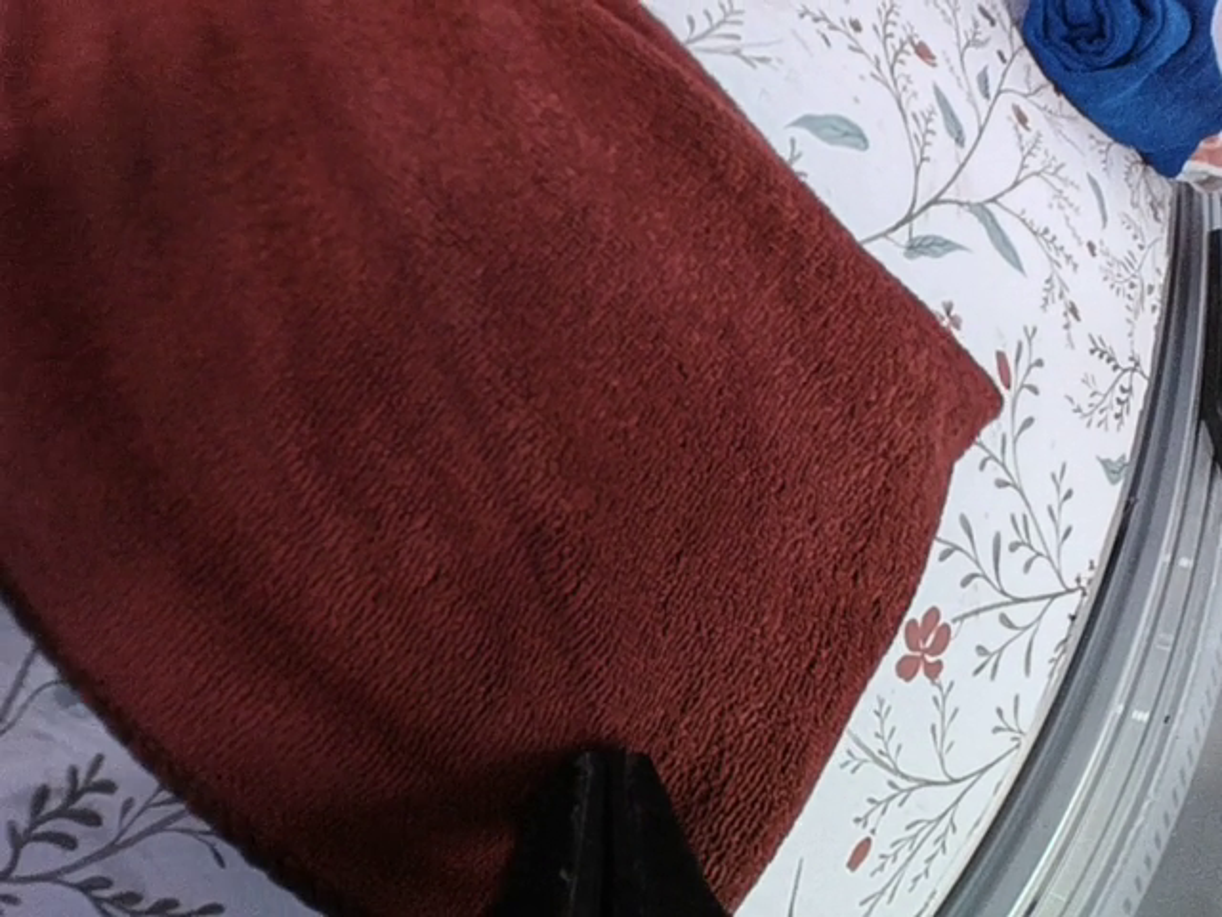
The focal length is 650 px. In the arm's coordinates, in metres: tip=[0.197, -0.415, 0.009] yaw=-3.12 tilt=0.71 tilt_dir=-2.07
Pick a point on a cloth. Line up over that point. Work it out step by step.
Cloth: pixel (472, 428)
Spot straight below the gripper: (607, 778)
Error right in the picture ≈ -0.022 m
Error up in the picture ≈ 0.053 m
Picture right, in the arm's axes = (cos(yaw), sin(yaw)) = (cos(-3.12), sin(-3.12)) = (-1.000, -0.022)
Picture up, in the arm's axes = (-sin(yaw), cos(yaw)) = (0.022, -1.000)
Move = error right * picture right + error up * picture up = -0.022 * (-1.000, -0.022) + 0.053 * (0.022, -1.000) = (0.023, -0.053) m
Target = tip + move = (0.197, -0.415) + (0.023, -0.053) = (0.220, -0.468) m
Distance to move = sqrt(0.023^2 + (-0.053)^2) = 0.058 m
Lined up before moving (within 0.02 m)? 0.058 >= 0.02, so no
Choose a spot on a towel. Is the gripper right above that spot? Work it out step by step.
Towel: pixel (1110, 52)
Spot straight below the gripper: (607, 778)
Error right in the picture ≈ 0.215 m
Error up in the picture ≈ 0.228 m
Picture right, in the arm's axes = (cos(yaw), sin(yaw)) = (cos(-3.12), sin(-3.12)) = (-1.000, -0.022)
Picture up, in the arm's axes = (-sin(yaw), cos(yaw)) = (0.022, -1.000)
Move = error right * picture right + error up * picture up = 0.215 * (-1.000, -0.022) + 0.228 * (0.022, -1.000) = (-0.210, -0.233) m
Target = tip + move = (0.197, -0.415) + (-0.210, -0.233) = (-0.013, -0.648) m
Distance to move = sqrt((-0.210)^2 + (-0.233)^2) = 0.314 m
Lined up (within 0.02 m)? 0.314 >= 0.02, so no
